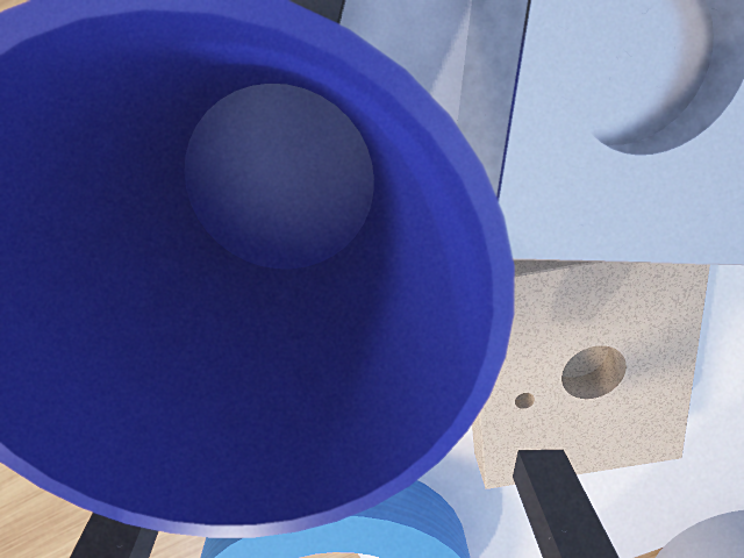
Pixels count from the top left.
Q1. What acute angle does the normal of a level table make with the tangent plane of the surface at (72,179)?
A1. 9°

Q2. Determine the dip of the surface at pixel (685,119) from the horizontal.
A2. 89°

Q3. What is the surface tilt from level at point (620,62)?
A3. 0°

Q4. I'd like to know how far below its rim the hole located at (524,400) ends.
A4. 0.5 cm

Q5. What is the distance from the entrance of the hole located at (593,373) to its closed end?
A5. 1.2 cm

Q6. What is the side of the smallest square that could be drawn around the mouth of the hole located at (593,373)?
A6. 2.1 cm

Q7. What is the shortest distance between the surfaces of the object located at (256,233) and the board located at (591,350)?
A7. 2.6 cm

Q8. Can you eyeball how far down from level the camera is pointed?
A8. 64°

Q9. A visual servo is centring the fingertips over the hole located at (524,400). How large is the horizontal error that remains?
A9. 5.8 cm

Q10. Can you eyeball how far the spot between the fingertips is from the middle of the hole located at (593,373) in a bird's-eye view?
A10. 8.0 cm

